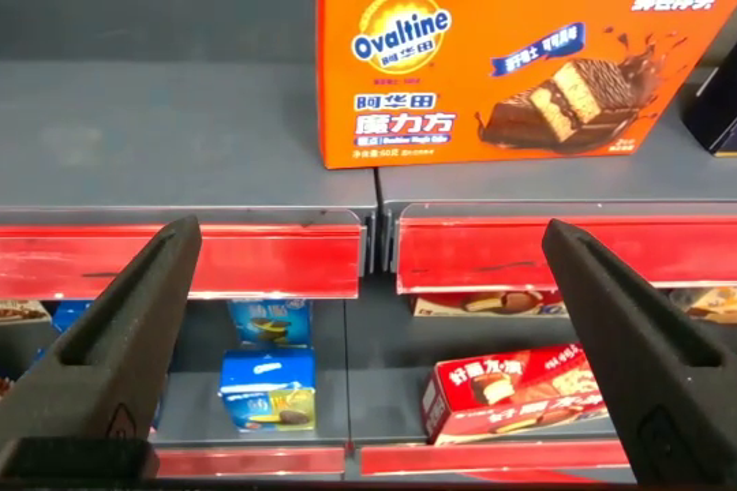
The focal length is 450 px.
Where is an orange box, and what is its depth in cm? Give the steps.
Pixel: (461, 81)
Opposite edges: (318, 83), (681, 83)
Apparent size = 681 - 318 = 363 px
Physical size ≈ 17.6 cm
Distance from the camera = focal length * physical size / apparent size = 450 * 17.6 / 363 = 21.8 cm
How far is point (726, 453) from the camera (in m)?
0.065
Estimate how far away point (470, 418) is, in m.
0.471
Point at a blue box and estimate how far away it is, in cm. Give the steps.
Pixel: (268, 377)
Opposite edges: (220, 390), (314, 390)
Apparent size = 314 - 220 = 94 px
Physical size ≈ 9.4 cm
Distance from the camera = focal length * physical size / apparent size = 450 * 9.4 / 94 = 45.0 cm
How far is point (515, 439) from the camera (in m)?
0.530
